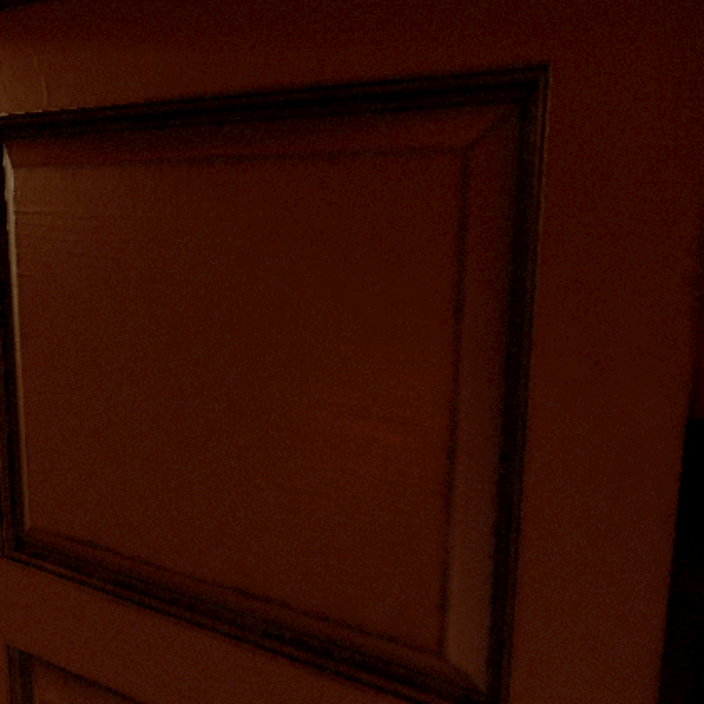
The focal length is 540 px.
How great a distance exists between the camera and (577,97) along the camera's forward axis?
1.51 feet

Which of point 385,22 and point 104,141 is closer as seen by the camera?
point 385,22

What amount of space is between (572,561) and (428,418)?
20 centimetres

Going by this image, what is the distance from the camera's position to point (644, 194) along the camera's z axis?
0.45 metres

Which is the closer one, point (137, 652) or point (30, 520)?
point (137, 652)

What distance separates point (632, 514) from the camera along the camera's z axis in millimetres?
491

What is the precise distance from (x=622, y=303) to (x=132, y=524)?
0.71 meters

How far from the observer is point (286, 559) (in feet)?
2.26

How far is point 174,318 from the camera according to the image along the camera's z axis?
28.2 inches

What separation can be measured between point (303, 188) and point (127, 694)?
0.79 meters

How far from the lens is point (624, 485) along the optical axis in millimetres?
490

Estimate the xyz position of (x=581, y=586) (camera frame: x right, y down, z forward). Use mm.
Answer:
(229, 231, 523)

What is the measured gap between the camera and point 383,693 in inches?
25.7

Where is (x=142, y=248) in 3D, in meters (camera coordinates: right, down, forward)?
(-0.27, -0.14, 0.72)

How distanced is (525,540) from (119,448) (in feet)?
1.85

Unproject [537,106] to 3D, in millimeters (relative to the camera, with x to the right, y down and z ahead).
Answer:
(179, -237, 489)

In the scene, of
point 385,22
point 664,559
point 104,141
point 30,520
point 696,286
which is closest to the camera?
point 696,286

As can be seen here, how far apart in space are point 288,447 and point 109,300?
0.33 metres

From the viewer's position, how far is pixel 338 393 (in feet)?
2.03

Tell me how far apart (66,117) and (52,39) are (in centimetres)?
10

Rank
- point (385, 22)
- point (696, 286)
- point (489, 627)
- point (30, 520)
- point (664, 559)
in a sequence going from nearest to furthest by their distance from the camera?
point (696, 286) < point (664, 559) < point (385, 22) < point (489, 627) < point (30, 520)

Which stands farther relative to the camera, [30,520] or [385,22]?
[30,520]

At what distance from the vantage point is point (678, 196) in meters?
0.43
